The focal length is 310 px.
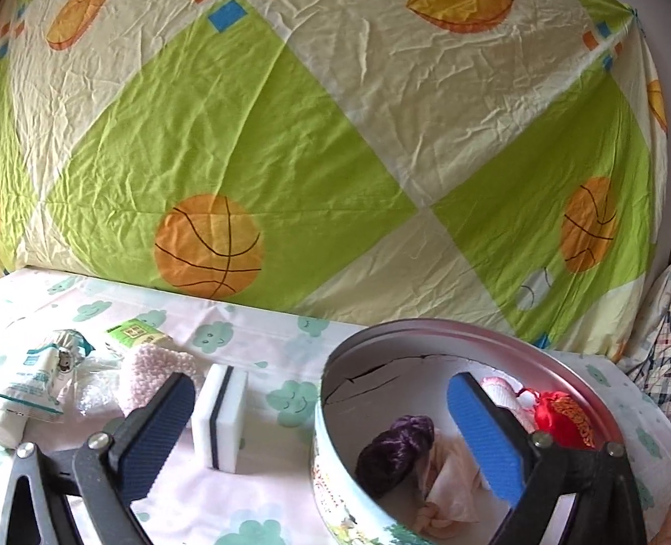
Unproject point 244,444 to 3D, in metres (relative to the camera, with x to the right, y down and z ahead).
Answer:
(-0.067, 0.129, 0.193)

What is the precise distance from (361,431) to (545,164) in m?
0.403

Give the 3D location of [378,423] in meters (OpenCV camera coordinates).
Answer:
(0.037, 0.127, 0.233)

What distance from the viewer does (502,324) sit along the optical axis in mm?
403

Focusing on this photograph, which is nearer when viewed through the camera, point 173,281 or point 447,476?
point 447,476

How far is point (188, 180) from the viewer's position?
0.308 meters

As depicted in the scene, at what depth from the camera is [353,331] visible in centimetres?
38.3

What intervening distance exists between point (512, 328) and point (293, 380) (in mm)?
338

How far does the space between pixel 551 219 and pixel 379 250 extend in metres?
0.265

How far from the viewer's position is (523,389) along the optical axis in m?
0.272

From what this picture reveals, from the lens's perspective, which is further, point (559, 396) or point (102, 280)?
point (102, 280)

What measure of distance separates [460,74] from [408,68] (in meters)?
0.063

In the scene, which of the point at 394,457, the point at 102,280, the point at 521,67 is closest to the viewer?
the point at 394,457

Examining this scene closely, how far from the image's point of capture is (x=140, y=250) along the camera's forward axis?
0.341 metres

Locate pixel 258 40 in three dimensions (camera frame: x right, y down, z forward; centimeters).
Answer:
(-8.1, -26.0, 25.7)

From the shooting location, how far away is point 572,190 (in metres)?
0.335

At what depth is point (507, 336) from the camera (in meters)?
0.294

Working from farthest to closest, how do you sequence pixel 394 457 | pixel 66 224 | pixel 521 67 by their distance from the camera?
1. pixel 66 224
2. pixel 521 67
3. pixel 394 457

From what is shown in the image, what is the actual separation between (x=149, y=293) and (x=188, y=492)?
0.309m

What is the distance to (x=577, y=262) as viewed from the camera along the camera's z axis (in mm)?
364

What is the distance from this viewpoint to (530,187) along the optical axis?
13.46 inches

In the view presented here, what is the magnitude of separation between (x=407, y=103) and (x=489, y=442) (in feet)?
1.053

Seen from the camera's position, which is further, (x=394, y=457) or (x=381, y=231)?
(x=381, y=231)
